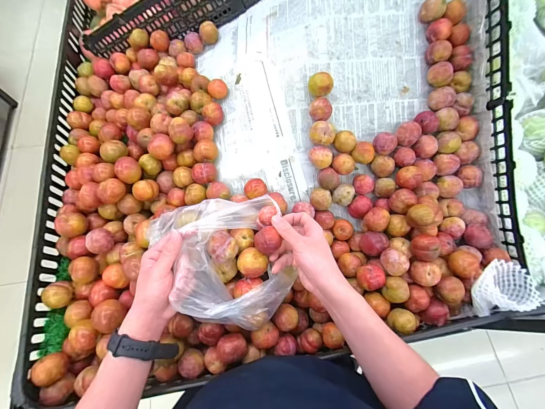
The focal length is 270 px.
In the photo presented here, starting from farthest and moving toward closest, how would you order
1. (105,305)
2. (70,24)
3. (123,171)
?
(70,24)
(123,171)
(105,305)

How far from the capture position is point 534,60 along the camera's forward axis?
568mm

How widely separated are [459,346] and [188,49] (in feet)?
6.124

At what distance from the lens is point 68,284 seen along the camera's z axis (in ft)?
1.572

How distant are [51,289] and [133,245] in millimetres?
152

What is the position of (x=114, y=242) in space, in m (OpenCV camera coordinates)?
(-0.291, 0.071, 0.490)

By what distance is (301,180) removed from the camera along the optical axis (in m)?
0.536

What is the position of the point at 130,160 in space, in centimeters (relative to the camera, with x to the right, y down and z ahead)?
(-26.3, -8.2, 49.5)

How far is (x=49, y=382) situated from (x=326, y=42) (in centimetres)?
74.2

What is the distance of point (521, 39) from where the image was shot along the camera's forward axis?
55.7 cm

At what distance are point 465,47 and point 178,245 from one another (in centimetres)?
62.8

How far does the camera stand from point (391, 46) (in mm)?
529

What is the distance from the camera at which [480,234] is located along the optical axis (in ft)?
1.583

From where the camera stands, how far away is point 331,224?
51.7 cm

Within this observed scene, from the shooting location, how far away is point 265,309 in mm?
401

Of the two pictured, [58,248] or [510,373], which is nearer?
[58,248]

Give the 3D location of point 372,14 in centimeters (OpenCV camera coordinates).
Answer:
(19.5, -36.8, 51.8)

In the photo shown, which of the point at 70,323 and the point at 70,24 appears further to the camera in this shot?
the point at 70,24

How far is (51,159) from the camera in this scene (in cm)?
53.7

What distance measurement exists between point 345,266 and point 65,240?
1.737 ft

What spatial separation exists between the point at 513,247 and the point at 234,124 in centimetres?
56.1

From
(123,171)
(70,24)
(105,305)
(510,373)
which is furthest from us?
(510,373)
